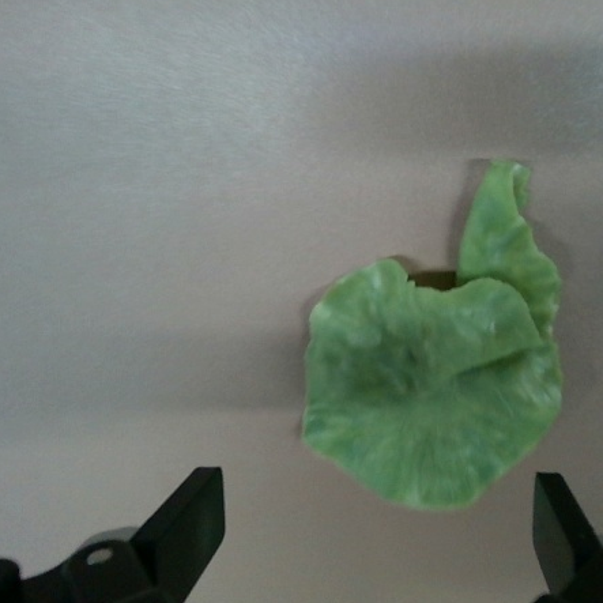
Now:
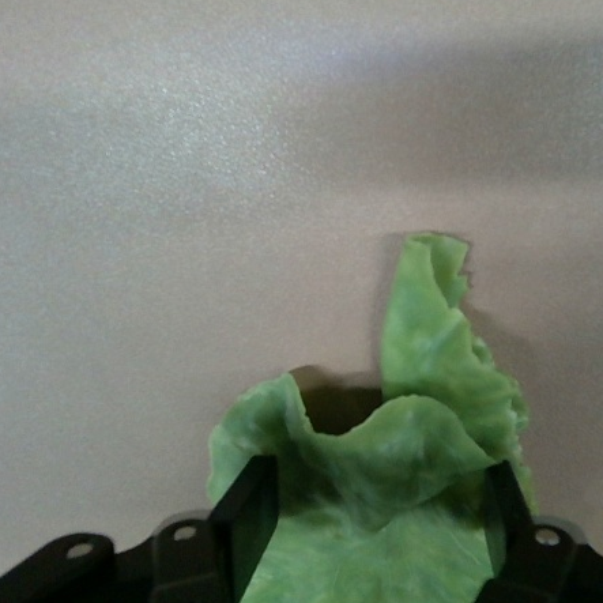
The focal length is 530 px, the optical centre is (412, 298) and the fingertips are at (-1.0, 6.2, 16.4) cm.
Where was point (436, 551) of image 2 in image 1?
[478, 408]
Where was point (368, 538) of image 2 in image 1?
[431, 390]
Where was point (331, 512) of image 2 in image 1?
[410, 366]
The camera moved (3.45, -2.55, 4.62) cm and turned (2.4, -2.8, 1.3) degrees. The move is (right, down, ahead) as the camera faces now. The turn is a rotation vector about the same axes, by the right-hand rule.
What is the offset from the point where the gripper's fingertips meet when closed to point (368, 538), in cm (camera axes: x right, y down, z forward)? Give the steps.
Same point in image 1: (431, 390)
Lens distortion: small
Corrected for the turn = (431, 390) rotated by (-2.4, 2.8, -1.3) degrees = (460, 413)
Disparity in y = 413 - 538 = -125 px
Pixels from centre = 413 - 298 = 115 px
Depth = (focal length * move down - pixels from centre * move ahead) / disparity = (530 * (-2.55) - 115 * 4.62) / (-125) = (-1351.5 - 531.3) / (-125) = -1882.8 / (-125) = 15.1 cm
Right of the camera = (x - centre x) * depth / focal length = (368 - 412) * 15.1 / 530 = -1.3 cm
Down from the camera = (y - centre y) * depth / focal length = (538 - 298) * 15.1 / 530 = 6.8 cm
Offset = (right, down, depth) - fingertips = (-1.3, 6.8, 15.1) - (-1.0, 6.2, 16.4) = (-0.3, 0.6, -1.3) cm
If I closed now, would that point be between the fingertips? yes
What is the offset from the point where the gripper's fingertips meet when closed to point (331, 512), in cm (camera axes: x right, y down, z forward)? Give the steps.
Same point in image 1: (410, 366)
Lens distortion: small
Corrected for the turn = (410, 366) rotated by (-2.4, 2.8, -1.3) degrees = (438, 389)
Disparity in y = 389 - 512 = -123 px
Pixels from centre = 389 - 298 = 91 px
Depth = (focal length * move down - pixels from centre * move ahead) / disparity = (530 * (-2.55) - 91 * 4.62) / (-123) = (-1351.5 - 420.42) / (-123) = -1771.92 / (-123) = 14.4 cm
Right of the camera = (x - centre x) * depth / focal length = (331 - 412) * 14.4 / 530 = -2.2 cm
Down from the camera = (y - centre y) * depth / focal length = (512 - 298) * 14.4 / 530 = 5.8 cm
Offset = (right, down, depth) - fingertips = (-2.2, 5.8, 14.4) - (-1.0, 6.2, 16.4) = (-1.2, -0.4, -2.0) cm
If I closed now, would that point be between the fingertips? yes
